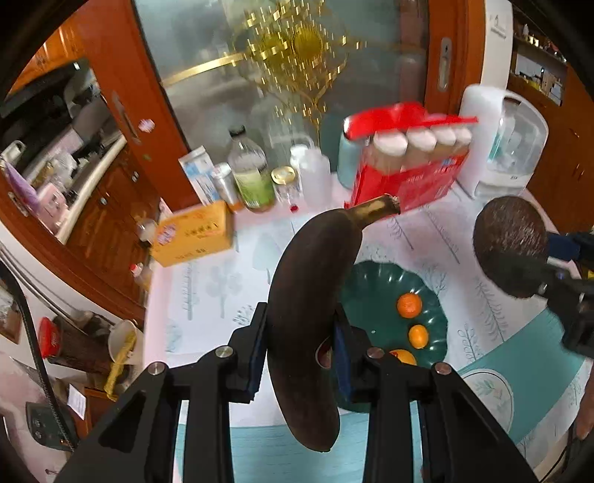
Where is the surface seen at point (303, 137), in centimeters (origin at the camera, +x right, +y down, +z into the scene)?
(1.9, -27.0, 49.1)

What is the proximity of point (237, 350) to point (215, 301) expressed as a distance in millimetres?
340

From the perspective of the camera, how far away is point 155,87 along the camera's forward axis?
0.962 feet

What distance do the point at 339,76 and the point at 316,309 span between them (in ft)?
1.61

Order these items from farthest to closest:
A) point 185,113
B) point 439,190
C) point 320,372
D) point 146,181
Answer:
point 146,181 > point 439,190 > point 185,113 > point 320,372

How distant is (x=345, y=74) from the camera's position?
0.37 meters

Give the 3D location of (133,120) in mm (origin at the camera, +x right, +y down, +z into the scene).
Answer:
(-342, -277, 329)

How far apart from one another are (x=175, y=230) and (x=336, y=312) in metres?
0.45

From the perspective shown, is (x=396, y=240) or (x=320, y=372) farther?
(x=396, y=240)

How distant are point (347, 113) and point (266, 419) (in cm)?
62.0

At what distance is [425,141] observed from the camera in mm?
296

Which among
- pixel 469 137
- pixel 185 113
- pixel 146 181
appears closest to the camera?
pixel 469 137

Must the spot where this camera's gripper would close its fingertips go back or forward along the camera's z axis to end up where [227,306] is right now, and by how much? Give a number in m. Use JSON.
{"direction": "forward", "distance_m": 0.253}

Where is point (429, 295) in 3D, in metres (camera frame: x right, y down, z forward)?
(0.216, 0.070, 0.319)

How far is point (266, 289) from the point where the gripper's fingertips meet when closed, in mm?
270

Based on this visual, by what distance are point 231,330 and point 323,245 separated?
320 millimetres

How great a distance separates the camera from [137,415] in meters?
0.04

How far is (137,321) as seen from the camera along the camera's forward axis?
105.8 centimetres

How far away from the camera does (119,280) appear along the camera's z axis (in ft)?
3.32

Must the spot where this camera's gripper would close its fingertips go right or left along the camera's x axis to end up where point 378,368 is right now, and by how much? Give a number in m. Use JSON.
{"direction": "right", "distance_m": 0.029}

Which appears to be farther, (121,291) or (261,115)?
(121,291)

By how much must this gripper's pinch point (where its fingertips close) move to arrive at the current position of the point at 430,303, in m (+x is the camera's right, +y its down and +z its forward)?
(0.217, 0.047, 0.183)

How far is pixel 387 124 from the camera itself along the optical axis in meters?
0.28

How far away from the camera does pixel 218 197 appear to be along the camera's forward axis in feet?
1.65

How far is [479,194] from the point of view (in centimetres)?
42.7

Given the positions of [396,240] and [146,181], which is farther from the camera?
[146,181]

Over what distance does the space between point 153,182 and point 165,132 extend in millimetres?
168
